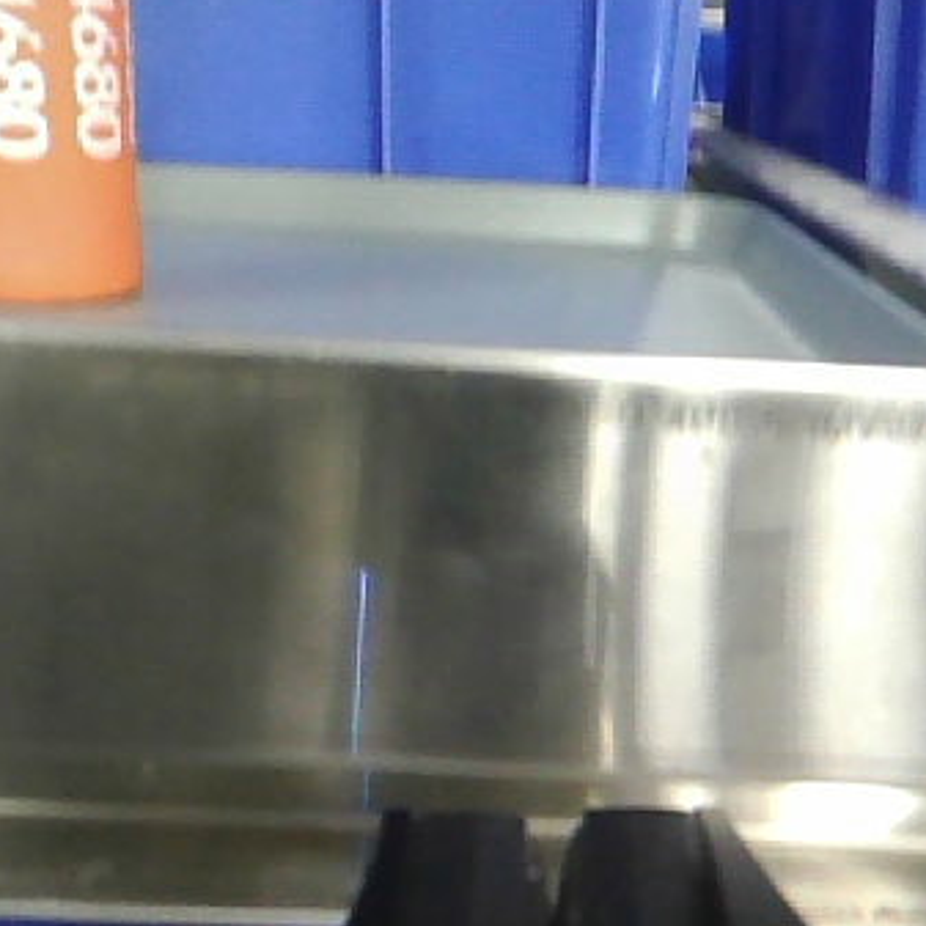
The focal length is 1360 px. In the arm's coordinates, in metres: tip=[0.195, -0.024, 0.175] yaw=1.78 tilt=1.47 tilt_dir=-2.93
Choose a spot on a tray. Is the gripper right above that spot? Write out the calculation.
Tray: pixel (484, 578)
Spot straight below the gripper: (538, 871)
Offset right in the image ≈ -0.007 m
Offset up in the image ≈ 0.091 m
Image right, in the arm's axes = (cos(yaw), sin(yaw)) = (cos(1.78), sin(1.78)) = (-0.208, 0.978)
Image up, in the arm's axes = (-sin(yaw), cos(yaw)) = (-0.978, -0.208)
Move = offset right × image right + offset up × image up = -0.007 × (-0.208, 0.978) + 0.091 × (-0.978, -0.208) = (-0.088, -0.026) m
Goal = tip + move = (0.195, -0.024) + (-0.088, -0.026) = (0.107, -0.050) m
Distance to move = √((-0.088)² + (-0.026)²) = 0.092 m
Lined up (within 0.02 m)? 0.092 ≥ 0.02, so no
